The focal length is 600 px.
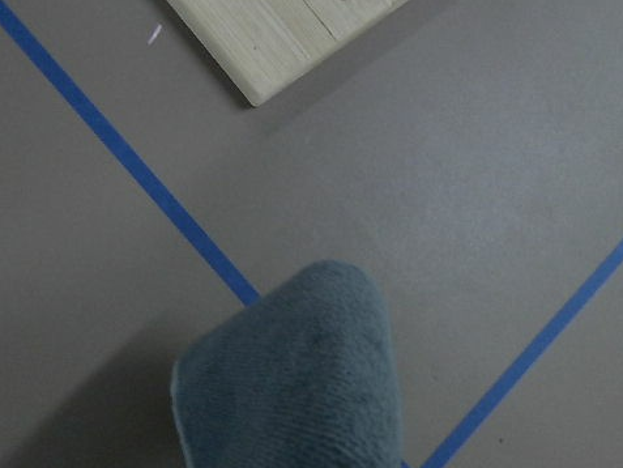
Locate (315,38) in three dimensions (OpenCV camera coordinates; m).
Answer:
(0.002, -0.114, 0.348)

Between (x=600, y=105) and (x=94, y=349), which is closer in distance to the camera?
(x=94, y=349)

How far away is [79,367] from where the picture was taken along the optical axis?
0.297 meters

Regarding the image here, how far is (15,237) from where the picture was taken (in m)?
0.294

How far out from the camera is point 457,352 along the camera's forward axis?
0.358 meters

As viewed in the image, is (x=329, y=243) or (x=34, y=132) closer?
(x=34, y=132)

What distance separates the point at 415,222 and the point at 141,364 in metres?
0.171

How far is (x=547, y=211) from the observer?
1.268 ft

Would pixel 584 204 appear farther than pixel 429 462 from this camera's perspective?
Yes

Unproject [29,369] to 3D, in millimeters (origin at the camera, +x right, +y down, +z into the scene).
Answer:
(-134, 64, 291)

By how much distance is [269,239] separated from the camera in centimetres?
33.1

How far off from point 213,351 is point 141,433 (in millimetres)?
86

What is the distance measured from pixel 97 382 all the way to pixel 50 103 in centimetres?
14.1

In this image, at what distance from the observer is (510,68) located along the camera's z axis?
1.276 ft

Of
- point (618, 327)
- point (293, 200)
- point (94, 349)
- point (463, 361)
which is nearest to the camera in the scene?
point (94, 349)

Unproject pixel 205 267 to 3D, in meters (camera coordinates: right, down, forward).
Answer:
(-0.056, 0.017, 0.319)

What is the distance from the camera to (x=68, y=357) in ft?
0.972

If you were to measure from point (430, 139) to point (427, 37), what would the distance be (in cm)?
6.5

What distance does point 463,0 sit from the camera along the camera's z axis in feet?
1.256

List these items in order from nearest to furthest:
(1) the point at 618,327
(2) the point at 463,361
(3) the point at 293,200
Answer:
(3) the point at 293,200, (2) the point at 463,361, (1) the point at 618,327

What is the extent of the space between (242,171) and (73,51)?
106 millimetres

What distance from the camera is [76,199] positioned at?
0.997 feet

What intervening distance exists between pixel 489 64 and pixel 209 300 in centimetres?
23.1
